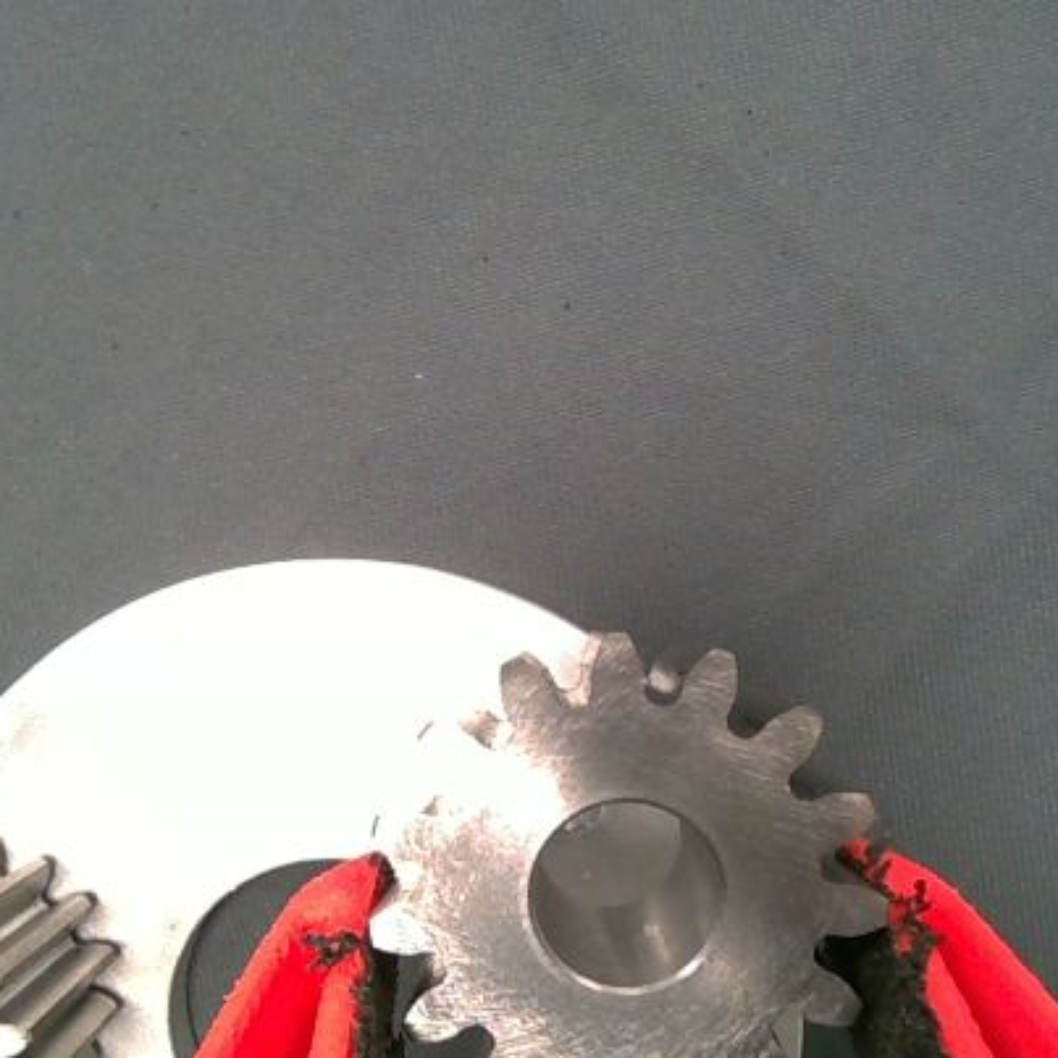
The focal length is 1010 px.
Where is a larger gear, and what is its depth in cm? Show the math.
Pixel: (626, 964)
Edges: (437, 764), (791, 1010)
Size in the image = √((791 - 437)² + (1010 - 764)²) = 431 px
Real size ≈ 3.4 cm
Depth = focal length × real size / size in the image = 1010 × 3.4 / 431 = 8.0 cm
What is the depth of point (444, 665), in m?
0.14
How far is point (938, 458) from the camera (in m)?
0.15
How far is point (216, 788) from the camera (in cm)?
14.7
